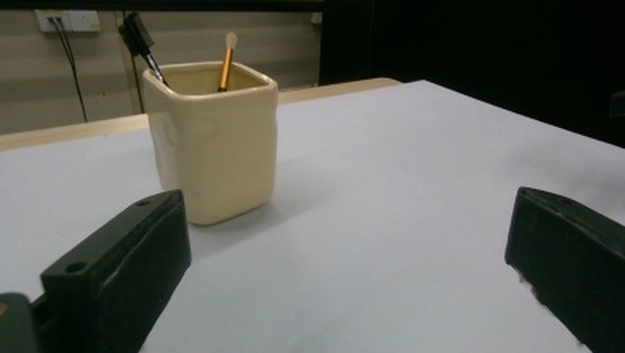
point 110,78 camera depth (cm): 129.6
closer: point 496,239 or point 477,328: point 477,328
viewer distance to the cup @ 211,141 (cm): 23.1
depth reading for point 555,249 (cm): 7.5
nearest to cam (point 92,130|point 228,208): point 228,208
camera-to-point 288,46 distance (cm): 178.8
